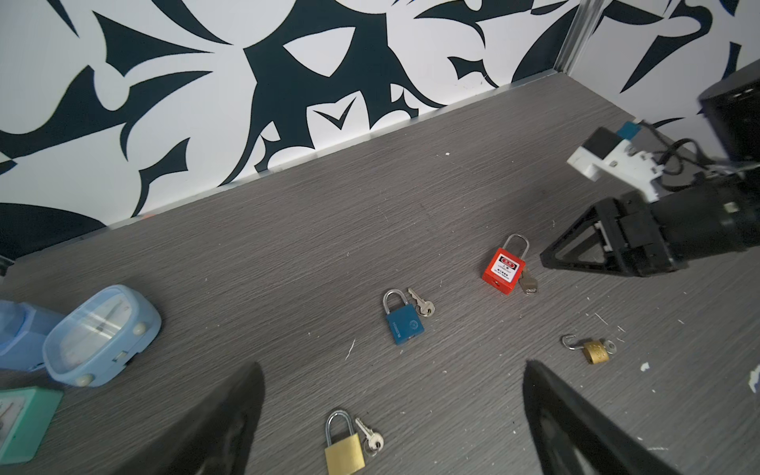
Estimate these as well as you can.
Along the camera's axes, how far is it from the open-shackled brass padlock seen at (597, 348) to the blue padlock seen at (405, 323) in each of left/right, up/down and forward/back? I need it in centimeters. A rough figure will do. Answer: 22 cm left, 2 cm up and 2 cm forward
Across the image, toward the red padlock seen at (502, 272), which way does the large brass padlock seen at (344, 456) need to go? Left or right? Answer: right
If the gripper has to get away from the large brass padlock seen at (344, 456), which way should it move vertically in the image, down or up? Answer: up
